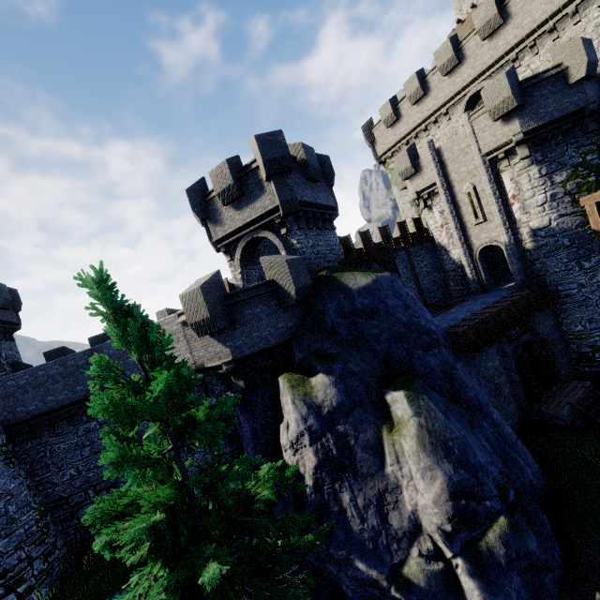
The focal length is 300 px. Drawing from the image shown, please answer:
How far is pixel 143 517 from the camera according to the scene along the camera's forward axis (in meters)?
6.01

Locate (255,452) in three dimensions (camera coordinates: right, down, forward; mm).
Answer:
(-1673, 5725, 11273)

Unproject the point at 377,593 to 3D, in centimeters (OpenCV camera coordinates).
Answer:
(216, 822, 839)

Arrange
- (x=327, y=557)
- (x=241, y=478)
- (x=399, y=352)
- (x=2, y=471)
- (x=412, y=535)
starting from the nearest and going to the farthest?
(x=241, y=478)
(x=412, y=535)
(x=327, y=557)
(x=399, y=352)
(x=2, y=471)

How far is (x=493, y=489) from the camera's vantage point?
8680 millimetres

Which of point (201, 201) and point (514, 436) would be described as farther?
point (201, 201)

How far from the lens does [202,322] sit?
11.3 m

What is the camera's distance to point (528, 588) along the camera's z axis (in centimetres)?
790

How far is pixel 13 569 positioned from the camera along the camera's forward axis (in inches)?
534

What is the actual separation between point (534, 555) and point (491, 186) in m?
18.0

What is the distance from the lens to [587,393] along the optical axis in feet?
49.0

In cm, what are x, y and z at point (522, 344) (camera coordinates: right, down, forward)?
(1225, 245, 1650)

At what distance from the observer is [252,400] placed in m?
12.0

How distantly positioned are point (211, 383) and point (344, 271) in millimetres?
8016

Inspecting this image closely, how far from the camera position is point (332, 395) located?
10.4 metres

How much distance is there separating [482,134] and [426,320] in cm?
1286

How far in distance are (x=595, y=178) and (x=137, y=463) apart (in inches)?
939

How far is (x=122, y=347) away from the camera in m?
6.86

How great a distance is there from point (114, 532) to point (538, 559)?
35.1 feet

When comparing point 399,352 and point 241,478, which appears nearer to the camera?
point 241,478

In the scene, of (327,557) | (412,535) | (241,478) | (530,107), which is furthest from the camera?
(530,107)

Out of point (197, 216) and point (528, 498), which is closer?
point (528, 498)

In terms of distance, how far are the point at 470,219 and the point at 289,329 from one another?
16.0 m
